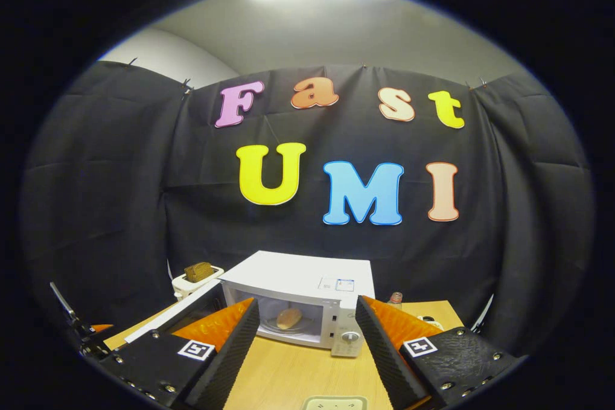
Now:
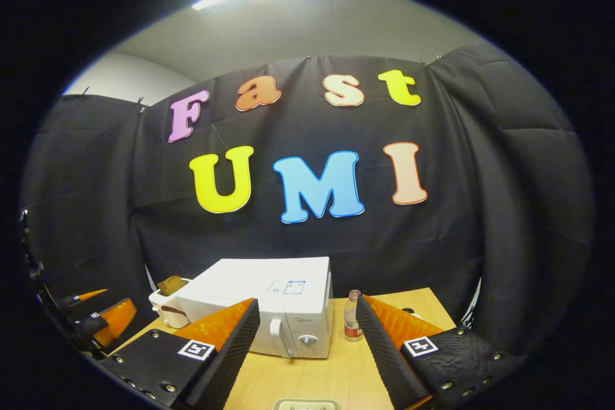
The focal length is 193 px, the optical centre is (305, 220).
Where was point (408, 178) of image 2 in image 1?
[444, 197]
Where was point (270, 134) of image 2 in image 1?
[322, 136]
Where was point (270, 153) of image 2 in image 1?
[321, 153]
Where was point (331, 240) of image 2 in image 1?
[367, 246]
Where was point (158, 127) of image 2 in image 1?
[204, 111]
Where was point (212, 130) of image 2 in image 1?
[264, 122]
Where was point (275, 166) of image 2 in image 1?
[325, 168]
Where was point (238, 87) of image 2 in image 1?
[294, 84]
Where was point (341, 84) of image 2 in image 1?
[394, 98]
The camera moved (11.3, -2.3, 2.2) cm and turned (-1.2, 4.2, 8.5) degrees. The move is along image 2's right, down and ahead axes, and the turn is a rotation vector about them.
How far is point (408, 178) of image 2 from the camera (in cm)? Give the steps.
Same point in image 1: (444, 197)
Lens distortion: too large to triangulate
Estimated depth ≈ 71.7 cm
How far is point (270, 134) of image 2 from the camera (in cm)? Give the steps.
Same point in image 1: (322, 136)
Lens distortion: too large to triangulate
Estimated depth ≈ 74.9 cm
